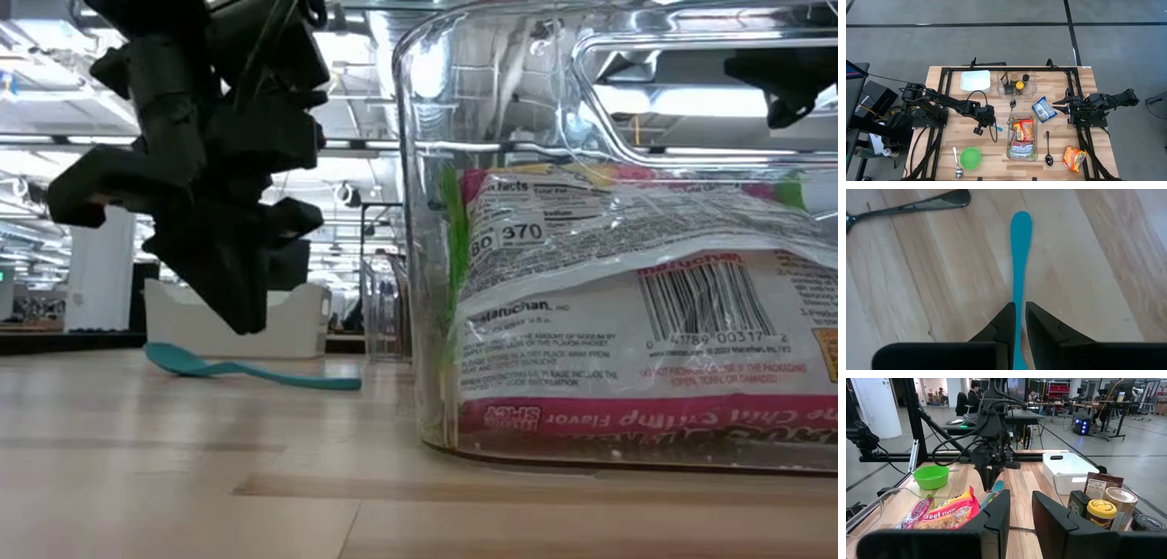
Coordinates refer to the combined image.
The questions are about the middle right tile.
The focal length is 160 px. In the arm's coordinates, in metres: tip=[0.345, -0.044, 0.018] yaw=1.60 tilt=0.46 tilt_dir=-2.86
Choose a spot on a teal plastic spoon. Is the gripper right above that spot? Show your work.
Teal plastic spoon: pixel (1018, 264)
Going straight down, the gripper lands at: (1023, 306)
Offset right in the picture ≈ -0.004 m
Offset up in the picture ≈ 0.036 m
Picture right, in the arm's axes = (cos(yaw), sin(yaw)) = (cos(1.60), sin(1.60)) = (-0.029, 1.000)
Picture up, in the arm's axes = (-sin(yaw), cos(yaw)) = (-1.000, -0.029)
Move = offset right × picture right + offset up × picture up = -0.004 × (-0.029, 1.000) + 0.036 × (-1.000, -0.029) = (-0.036, -0.005) m
Target = tip + move = (0.345, -0.044) + (-0.036, -0.005) = (0.309, -0.049) m
Distance to move = √((-0.036)² + (-0.005)²) = 0.036 m
Lined up (within 0.02 m)? 0.036 ≥ 0.02, so no
